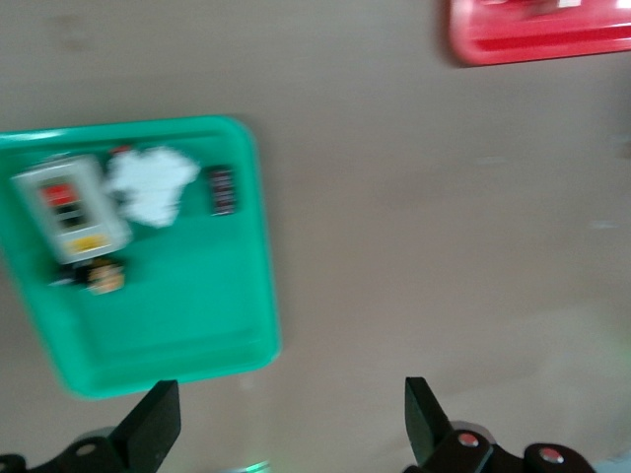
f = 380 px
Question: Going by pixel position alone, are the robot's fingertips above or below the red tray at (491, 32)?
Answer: below

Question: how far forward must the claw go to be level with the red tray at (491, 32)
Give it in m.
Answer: 0.282

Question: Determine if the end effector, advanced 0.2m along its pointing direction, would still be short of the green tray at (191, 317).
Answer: yes

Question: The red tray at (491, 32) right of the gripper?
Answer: yes

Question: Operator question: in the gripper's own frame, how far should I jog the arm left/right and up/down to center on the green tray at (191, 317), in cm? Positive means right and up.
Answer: -15.6, -6.7

